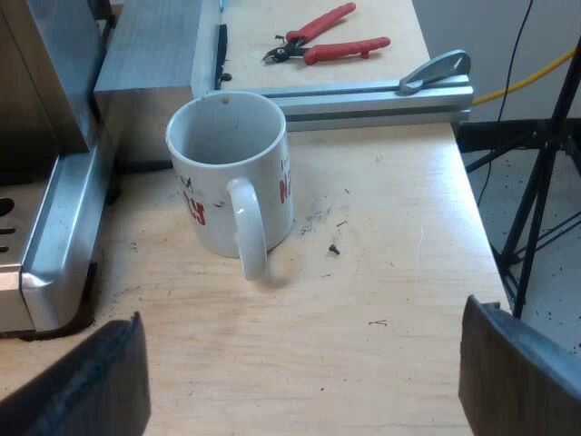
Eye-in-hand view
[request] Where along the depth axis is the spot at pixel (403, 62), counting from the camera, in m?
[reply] 0.594 m, roughly.
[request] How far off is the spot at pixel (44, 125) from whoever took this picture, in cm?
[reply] Roughly 42.0 cm from the viewpoint.
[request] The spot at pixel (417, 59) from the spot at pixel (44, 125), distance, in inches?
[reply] They're about 14.8 in apart.
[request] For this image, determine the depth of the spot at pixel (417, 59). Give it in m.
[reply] Its depth is about 0.596 m.
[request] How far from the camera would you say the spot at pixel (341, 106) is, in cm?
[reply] I'd say 50.9 cm.
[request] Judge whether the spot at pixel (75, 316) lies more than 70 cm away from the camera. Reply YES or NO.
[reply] NO
